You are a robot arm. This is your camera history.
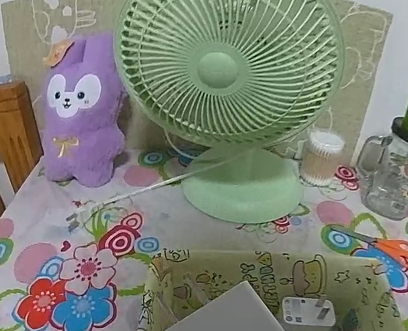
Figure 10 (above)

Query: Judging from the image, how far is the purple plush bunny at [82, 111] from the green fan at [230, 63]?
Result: 0.254 m
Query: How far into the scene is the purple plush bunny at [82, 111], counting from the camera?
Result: 0.458 m
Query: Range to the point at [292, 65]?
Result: 0.282 m
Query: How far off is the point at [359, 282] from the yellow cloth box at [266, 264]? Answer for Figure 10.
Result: 0.091 m
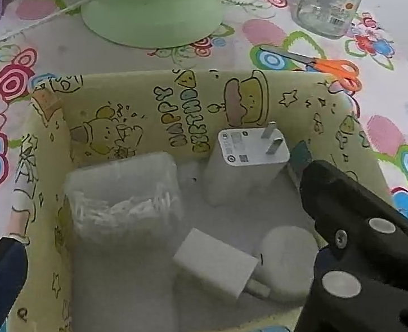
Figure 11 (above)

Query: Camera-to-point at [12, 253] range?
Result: 0.093 m
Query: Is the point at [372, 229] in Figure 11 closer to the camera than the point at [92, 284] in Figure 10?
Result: yes
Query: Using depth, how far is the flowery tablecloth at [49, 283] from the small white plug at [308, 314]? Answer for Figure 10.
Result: 0.286 m
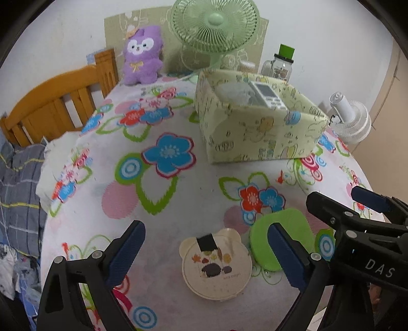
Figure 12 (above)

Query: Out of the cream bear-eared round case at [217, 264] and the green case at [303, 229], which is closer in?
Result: the cream bear-eared round case
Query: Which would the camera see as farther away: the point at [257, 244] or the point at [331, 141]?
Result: the point at [331, 141]
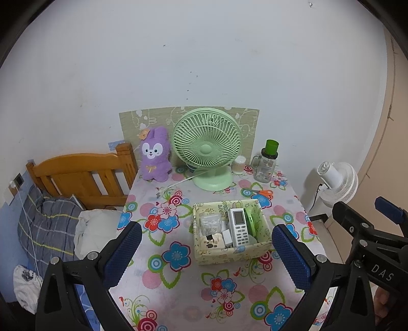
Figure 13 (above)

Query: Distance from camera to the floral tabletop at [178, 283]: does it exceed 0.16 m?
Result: yes
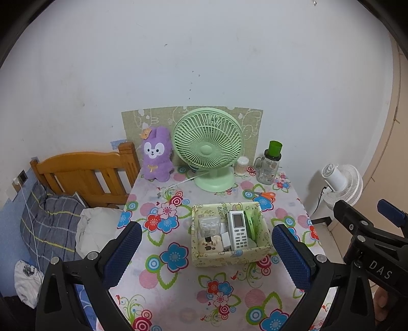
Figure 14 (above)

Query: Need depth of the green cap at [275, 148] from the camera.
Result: 0.546 m
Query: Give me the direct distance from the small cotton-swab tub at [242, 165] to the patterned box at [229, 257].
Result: 0.419 m
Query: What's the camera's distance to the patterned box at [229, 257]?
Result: 0.332 m
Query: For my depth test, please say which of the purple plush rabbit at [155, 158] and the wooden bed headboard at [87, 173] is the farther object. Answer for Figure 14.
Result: the wooden bed headboard
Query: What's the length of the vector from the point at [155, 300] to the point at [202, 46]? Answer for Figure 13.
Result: 0.811 m
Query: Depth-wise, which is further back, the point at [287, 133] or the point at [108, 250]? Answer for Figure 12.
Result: the point at [287, 133]
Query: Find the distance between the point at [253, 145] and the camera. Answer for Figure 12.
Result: 0.205 m
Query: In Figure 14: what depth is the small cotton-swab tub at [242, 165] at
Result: 0.660 m
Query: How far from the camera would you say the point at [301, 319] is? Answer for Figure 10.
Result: 0.248 m
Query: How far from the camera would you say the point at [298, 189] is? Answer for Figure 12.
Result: 0.218 m
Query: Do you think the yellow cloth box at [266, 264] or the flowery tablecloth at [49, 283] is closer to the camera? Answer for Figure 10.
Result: the yellow cloth box
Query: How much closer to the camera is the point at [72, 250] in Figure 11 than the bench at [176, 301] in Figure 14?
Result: 0.096 m
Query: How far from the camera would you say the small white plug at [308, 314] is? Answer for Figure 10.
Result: 0.252 m
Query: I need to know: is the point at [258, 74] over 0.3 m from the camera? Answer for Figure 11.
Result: no
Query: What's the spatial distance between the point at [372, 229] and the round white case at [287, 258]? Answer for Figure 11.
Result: 0.159 m
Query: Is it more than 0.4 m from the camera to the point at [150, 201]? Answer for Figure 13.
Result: yes
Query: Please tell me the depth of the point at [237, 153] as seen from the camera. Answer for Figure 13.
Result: 0.492 m
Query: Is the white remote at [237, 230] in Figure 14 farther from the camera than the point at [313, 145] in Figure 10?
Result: no
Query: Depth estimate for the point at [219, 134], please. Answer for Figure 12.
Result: 0.181 m
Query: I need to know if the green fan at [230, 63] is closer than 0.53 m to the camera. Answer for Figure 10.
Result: yes
